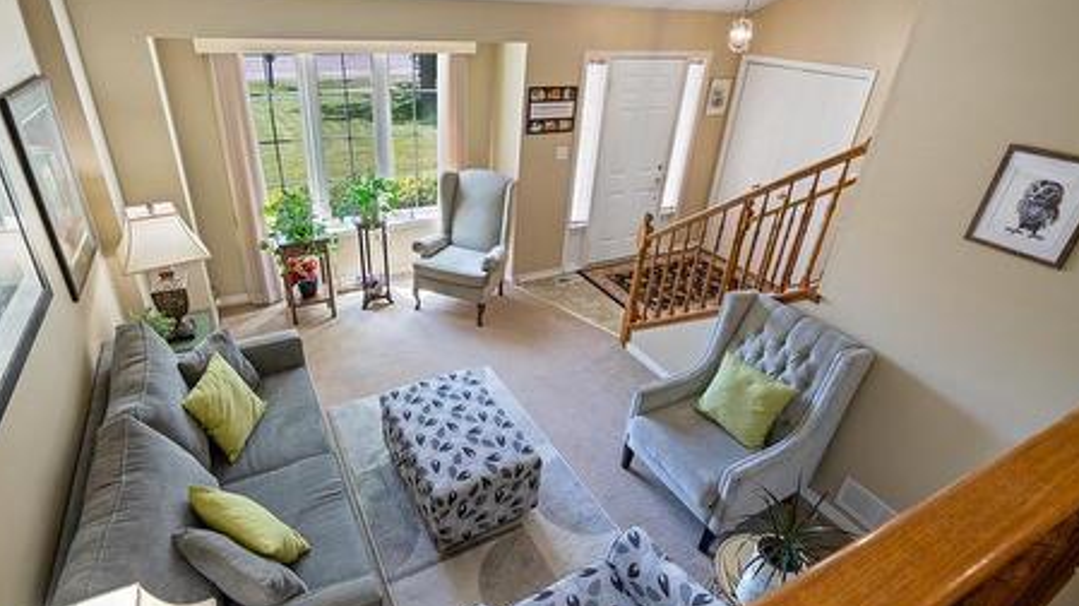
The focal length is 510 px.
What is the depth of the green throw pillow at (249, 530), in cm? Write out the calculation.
Opposite edges: (188, 490), (306, 554)
Actual span ≈ 42.7 cm
Span in the image = sqrt((306 - 188)^2 + (554 - 490)^2) = 134 px
Distance from the camera = focal length * actual span / span in the image = 510 * 42.7 / 134 = 162.5 cm
